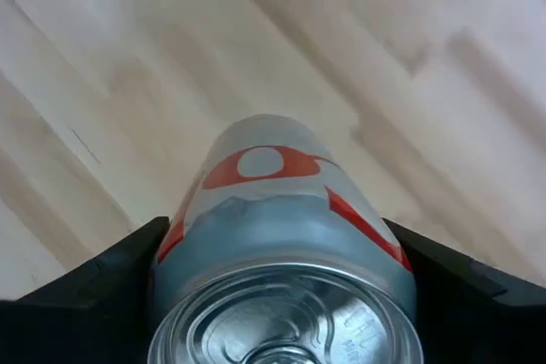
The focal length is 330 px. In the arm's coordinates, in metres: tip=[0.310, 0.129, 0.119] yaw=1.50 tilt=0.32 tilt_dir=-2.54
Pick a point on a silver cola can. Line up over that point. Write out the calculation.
Silver cola can: pixel (284, 288)
Going straight down, the gripper lands at: (279, 234)
Offset right in the image ≈ 0.006 m
Offset up in the image ≈ 0.001 m
Image right, in the arm's axes = (cos(yaw), sin(yaw)) = (cos(1.50), sin(1.50)) = (0.071, 0.997)
Image up, in the arm's axes = (-sin(yaw), cos(yaw)) = (-0.997, 0.071)
Move = offset right × image right + offset up × image up = 0.006 × (0.071, 0.997) + 0.001 × (-0.997, 0.071) = (-0.001, 0.006) m
Target = tip + move = (0.310, 0.129) + (-0.001, 0.006) = (0.309, 0.135) m
Length of the move = √((-0.001)² + 0.006²) = 0.006 m
Lined up before the move (within 0.02 m)? 0.006 < 0.02, so yes
